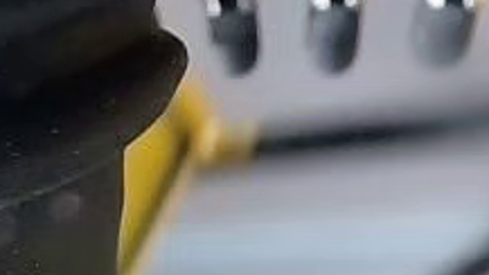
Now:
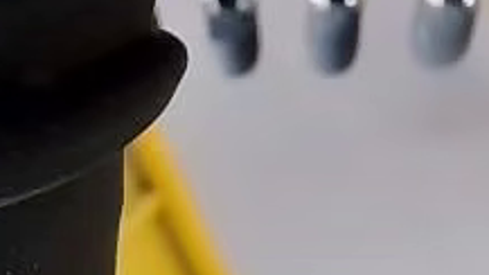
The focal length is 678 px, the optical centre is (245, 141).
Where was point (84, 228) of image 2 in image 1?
on the gripper
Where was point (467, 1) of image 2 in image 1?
on the gripper
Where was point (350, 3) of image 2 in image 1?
on the gripper
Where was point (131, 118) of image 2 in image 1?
on the gripper
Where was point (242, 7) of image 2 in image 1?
on the gripper
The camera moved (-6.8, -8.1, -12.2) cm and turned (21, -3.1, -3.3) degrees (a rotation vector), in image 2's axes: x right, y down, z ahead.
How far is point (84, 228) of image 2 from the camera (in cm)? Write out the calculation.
Match in image 1: it moves with the camera, so can't triangulate
Estimated depth ~ 6.9 cm
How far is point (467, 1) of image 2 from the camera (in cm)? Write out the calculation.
Match in image 1: it moves with the camera, so can't triangulate
Estimated depth ~ 17.7 cm
